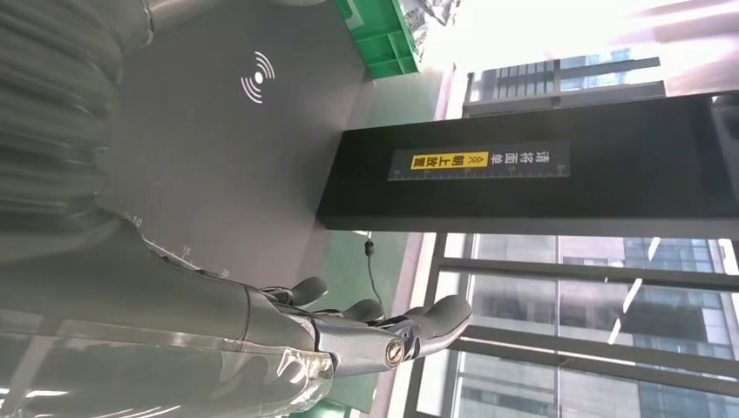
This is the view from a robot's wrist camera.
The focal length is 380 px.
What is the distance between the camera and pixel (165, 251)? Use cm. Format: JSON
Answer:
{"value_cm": 29}
